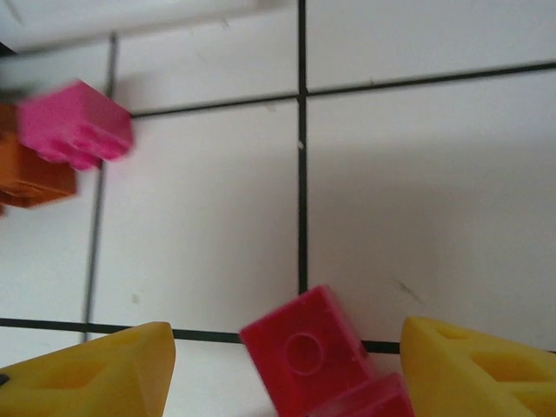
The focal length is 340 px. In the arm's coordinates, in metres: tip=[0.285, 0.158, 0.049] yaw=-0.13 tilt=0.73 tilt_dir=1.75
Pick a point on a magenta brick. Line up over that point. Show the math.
Magenta brick: at (304, 352)
Where the gripper would land: (302, 329)
Offset right in the picture ≈ -0.001 m
Offset up in the picture ≈ -0.008 m
Picture right, in the arm's axes = (cos(yaw), sin(yaw)) = (cos(-0.13), sin(-0.13)) = (0.992, -0.130)
Picture up, in the arm's axes = (-sin(yaw), cos(yaw)) = (0.130, 0.992)
Move = offset right · picture right + offset up · picture up = -0.001 · (0.992, -0.130) + (-0.008) · (0.130, 0.992) = (-0.002, -0.008) m
Target = tip + move = (0.285, 0.158) + (-0.002, -0.008) = (0.283, 0.150) m
Length of the move = √((-0.002)² + (-0.008)²) = 0.008 m
Lined up to begin with (within 0.02 m)? 0.008 < 0.02, so yes
